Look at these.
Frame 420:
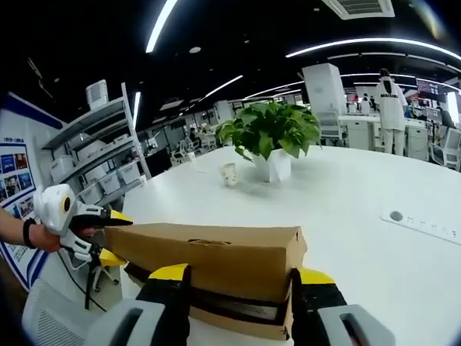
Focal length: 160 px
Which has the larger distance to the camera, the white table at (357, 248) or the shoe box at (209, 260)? the white table
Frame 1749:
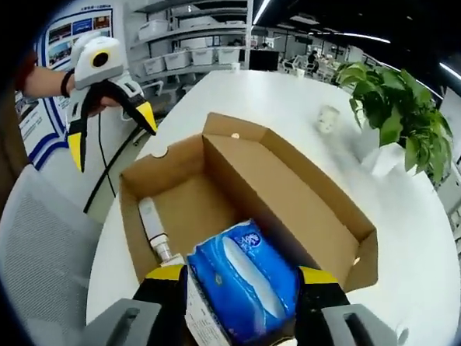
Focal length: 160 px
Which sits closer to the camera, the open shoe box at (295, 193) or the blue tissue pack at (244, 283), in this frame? the blue tissue pack
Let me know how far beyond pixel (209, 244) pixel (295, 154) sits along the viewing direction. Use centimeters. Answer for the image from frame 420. 42.3 cm
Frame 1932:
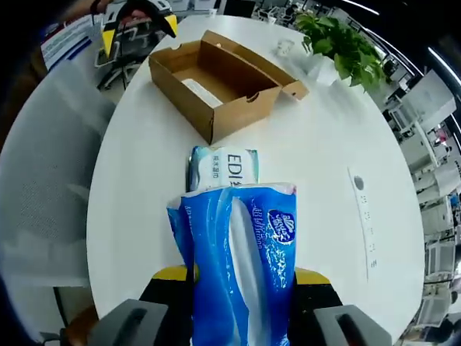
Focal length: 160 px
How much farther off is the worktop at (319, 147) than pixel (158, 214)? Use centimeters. 11.4 cm
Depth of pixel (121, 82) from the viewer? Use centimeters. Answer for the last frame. 148.3 cm
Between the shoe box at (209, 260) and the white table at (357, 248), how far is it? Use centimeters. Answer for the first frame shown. 29.7 cm
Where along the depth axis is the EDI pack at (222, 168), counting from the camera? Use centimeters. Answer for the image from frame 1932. 20.3 cm
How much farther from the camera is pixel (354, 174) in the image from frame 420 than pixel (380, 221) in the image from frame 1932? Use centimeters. 20.2 cm
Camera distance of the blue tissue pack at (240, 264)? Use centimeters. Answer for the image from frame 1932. 7.6 cm
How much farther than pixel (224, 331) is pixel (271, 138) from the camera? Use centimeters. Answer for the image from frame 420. 32.4 cm
